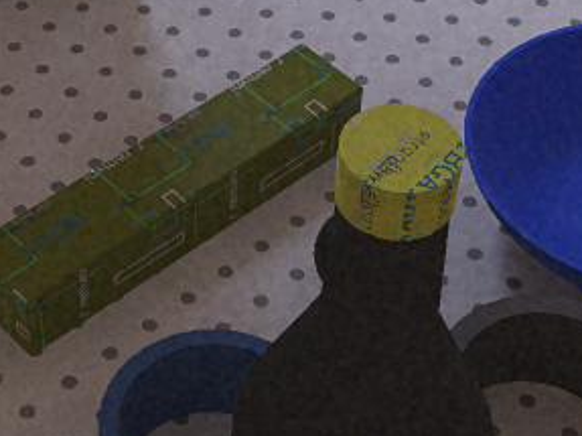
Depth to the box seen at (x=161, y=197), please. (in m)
approx. 0.740 meters
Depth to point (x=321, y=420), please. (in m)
approx. 0.449 meters
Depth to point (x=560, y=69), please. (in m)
approx. 0.814 meters
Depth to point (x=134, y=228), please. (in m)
approx. 0.727 meters
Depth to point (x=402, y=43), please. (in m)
approx. 0.874 meters
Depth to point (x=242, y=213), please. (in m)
approx. 0.783 meters
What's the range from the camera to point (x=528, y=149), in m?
approx. 0.805 meters
